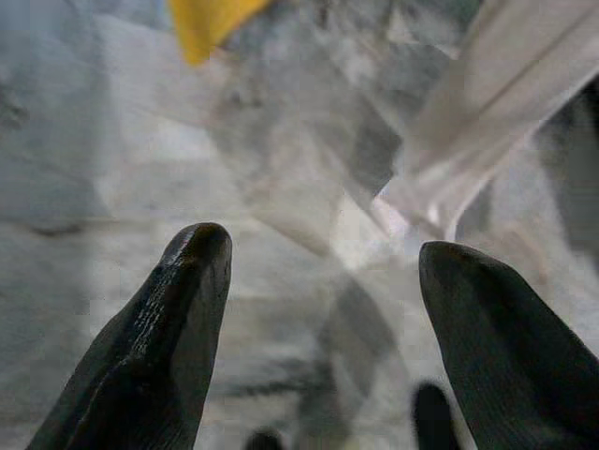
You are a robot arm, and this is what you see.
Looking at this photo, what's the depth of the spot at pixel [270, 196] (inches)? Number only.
29.6
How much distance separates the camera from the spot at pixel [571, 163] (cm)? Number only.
85.9
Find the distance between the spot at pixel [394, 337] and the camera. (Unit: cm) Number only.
68.7
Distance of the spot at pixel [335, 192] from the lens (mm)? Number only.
769
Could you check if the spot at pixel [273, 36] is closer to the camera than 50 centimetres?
no
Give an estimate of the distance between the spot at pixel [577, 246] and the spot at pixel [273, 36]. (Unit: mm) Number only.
828
